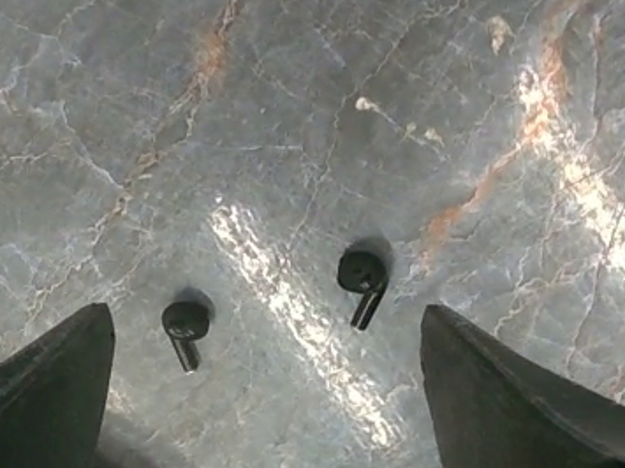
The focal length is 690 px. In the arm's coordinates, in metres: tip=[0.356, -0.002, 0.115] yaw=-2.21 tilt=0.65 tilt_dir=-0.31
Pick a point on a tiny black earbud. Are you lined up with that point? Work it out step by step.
Tiny black earbud: pixel (361, 271)
Spot straight below the gripper: (336, 210)
Gap right in the picture ≈ 0.010 m
Gap up in the picture ≈ -0.020 m
Picture right, in the arm's axes = (cos(yaw), sin(yaw)) = (cos(-2.21), sin(-2.21)) = (-0.597, -0.803)
Picture up, in the arm's axes = (-sin(yaw), cos(yaw)) = (0.803, -0.597)
Move = gap right · picture right + gap up · picture up = 0.010 · (-0.597, -0.803) + (-0.020) · (0.803, -0.597) = (-0.022, 0.004) m
Goal = tip + move = (0.356, -0.002) + (-0.022, 0.004) = (0.334, 0.002) m
Length of the move = √((-0.022)² + 0.004²) = 0.022 m
Lined up (within 0.02 m)? 0.022 ≥ 0.02, so no
